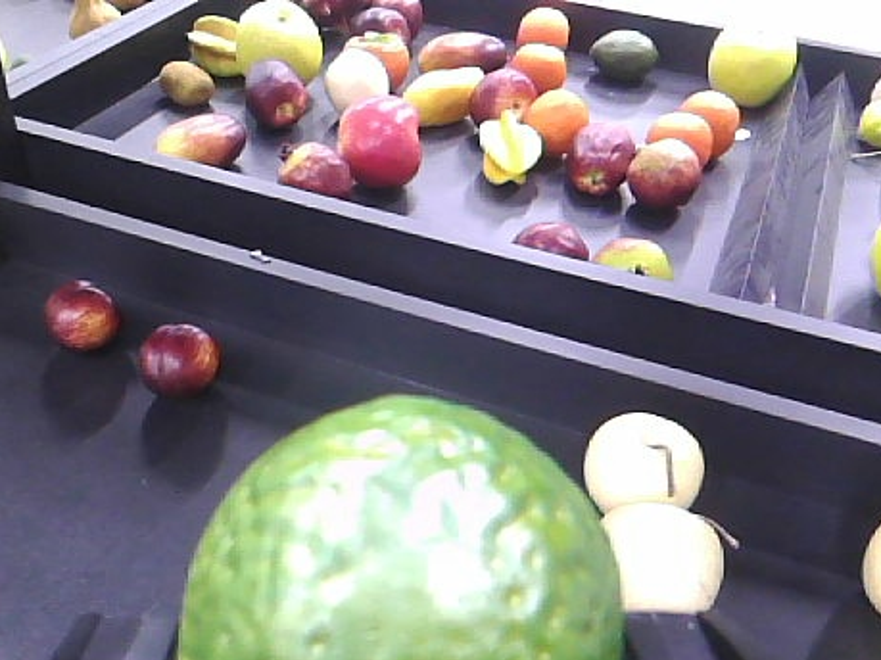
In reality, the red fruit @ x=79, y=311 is 6.0 centimetres wide.
